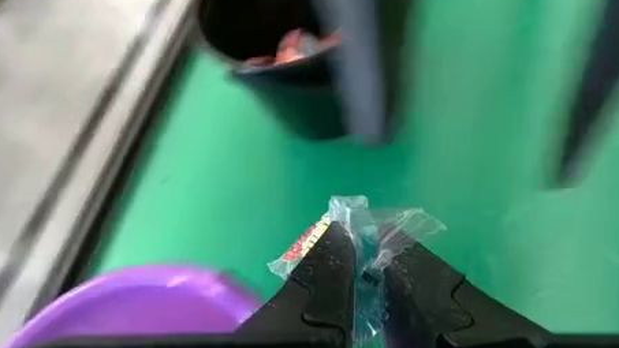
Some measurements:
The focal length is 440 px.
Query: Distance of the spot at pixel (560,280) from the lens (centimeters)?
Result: 27.4
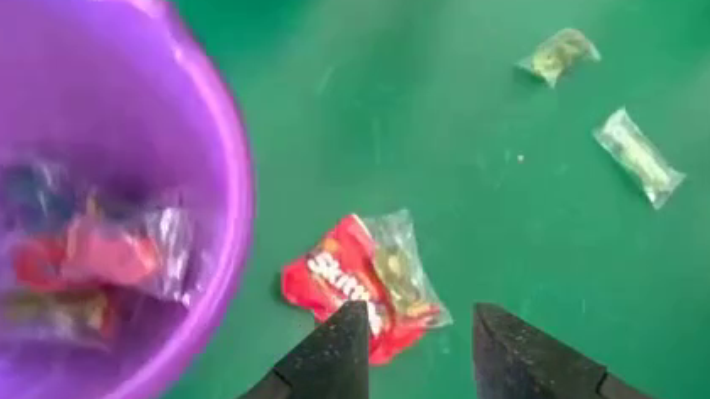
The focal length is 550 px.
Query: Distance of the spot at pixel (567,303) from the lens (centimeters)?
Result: 36.6
